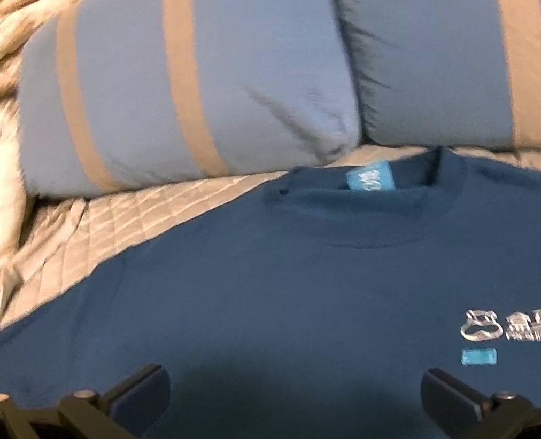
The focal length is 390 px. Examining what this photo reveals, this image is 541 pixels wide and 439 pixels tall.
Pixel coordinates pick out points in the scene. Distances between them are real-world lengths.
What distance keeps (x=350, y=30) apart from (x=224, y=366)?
326mm

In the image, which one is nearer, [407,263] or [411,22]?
[407,263]

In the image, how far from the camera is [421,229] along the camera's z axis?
0.282m

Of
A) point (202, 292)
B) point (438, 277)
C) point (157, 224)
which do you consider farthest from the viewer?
point (157, 224)

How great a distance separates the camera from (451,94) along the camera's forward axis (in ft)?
1.078

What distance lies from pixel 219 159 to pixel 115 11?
0.254 meters

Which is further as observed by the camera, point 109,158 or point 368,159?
point 109,158

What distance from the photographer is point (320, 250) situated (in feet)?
0.999

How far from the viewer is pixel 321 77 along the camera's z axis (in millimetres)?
391

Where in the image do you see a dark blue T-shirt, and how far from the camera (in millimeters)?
(326, 288), 273 millimeters

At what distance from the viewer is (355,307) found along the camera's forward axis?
250 millimetres

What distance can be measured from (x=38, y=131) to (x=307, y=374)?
560mm

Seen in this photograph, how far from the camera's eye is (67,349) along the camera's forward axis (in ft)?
1.067

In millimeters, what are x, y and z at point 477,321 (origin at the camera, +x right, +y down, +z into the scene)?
(121, 57, 208)

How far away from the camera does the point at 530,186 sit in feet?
0.862

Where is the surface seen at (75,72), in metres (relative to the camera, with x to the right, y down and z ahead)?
(-0.275, -0.215, 0.493)

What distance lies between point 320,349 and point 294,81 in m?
0.275

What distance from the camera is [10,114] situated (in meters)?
0.567
